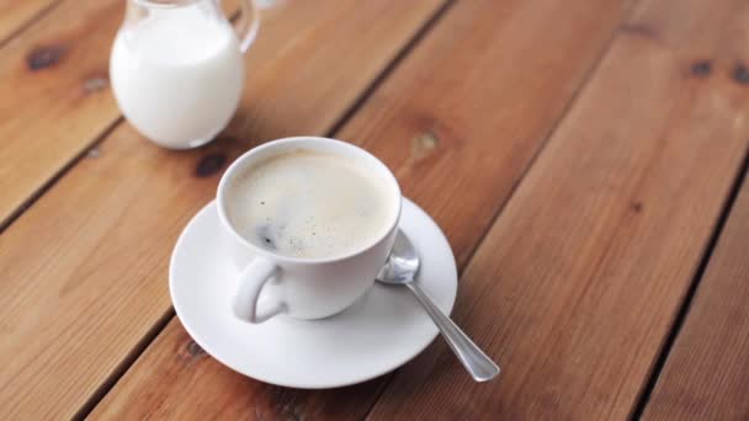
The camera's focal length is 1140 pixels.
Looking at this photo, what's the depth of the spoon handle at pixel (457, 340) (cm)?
The camera is 58.6 centimeters from the spoon handle at pixel (457, 340).
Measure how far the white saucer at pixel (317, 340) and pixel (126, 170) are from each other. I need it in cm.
My estimate is 19.2 centimeters.
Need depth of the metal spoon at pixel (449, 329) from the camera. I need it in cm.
Around 59.0 centimeters.
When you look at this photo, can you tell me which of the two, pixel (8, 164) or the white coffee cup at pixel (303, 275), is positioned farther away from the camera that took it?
Pixel (8, 164) is deeper.
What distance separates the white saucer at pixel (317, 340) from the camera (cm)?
Close to 59.1 centimeters.
